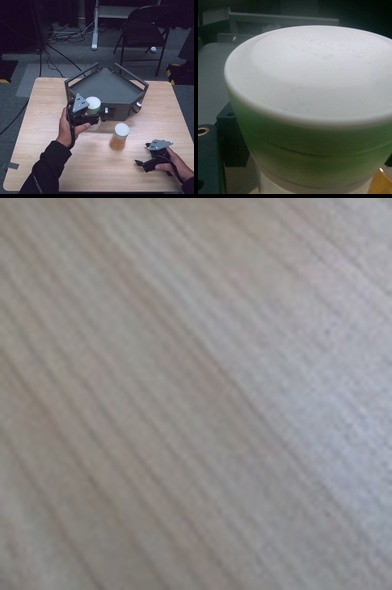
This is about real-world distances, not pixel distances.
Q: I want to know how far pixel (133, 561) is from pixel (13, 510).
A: 0.5 centimeters
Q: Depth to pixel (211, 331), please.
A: 3.3 centimeters
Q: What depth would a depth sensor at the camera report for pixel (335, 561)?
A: 2.7 centimeters
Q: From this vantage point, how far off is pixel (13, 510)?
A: 3.0 centimeters
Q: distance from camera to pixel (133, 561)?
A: 2.8 centimeters
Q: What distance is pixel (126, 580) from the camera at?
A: 2.8 centimeters
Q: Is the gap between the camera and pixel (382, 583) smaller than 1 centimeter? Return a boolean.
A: False
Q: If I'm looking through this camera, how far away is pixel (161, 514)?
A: 2.9 centimeters
